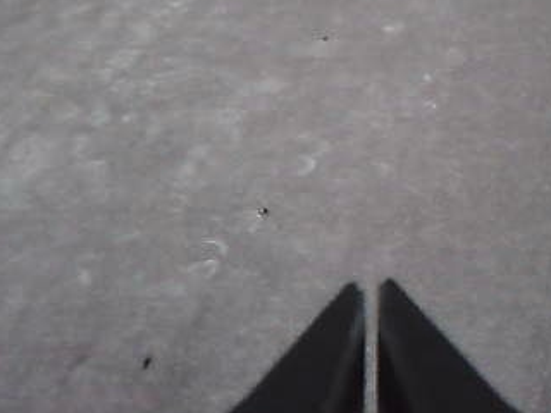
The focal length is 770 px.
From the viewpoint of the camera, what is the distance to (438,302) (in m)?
0.280

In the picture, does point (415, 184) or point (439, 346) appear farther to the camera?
point (415, 184)

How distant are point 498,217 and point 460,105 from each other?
0.285 ft

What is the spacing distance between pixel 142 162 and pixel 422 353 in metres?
0.296

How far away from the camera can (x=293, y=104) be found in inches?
15.79

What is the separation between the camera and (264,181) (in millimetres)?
353

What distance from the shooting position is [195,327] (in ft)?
0.953

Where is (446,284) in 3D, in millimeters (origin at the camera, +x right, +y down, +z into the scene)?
(63, 29, 286)

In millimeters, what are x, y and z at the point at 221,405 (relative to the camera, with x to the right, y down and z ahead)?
(-17, 63, 262)

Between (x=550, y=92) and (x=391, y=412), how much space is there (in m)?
0.306

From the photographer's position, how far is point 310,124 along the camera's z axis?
1.259 feet

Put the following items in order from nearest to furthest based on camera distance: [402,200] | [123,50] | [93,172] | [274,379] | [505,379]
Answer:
1. [274,379]
2. [505,379]
3. [402,200]
4. [93,172]
5. [123,50]

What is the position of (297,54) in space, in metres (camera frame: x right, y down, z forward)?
(0.012, -0.088, 0.444)

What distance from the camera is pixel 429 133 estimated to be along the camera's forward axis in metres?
0.363

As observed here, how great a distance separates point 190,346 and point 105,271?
2.31 inches

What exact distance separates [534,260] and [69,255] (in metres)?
0.186

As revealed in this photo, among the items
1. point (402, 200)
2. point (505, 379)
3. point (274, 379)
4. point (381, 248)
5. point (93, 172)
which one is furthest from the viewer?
point (93, 172)

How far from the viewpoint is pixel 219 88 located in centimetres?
42.6

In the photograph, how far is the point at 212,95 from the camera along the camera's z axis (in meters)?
0.422

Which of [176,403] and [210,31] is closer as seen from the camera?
[176,403]

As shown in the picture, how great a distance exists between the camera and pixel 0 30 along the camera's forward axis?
0.527m

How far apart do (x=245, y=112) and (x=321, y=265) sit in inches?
4.96
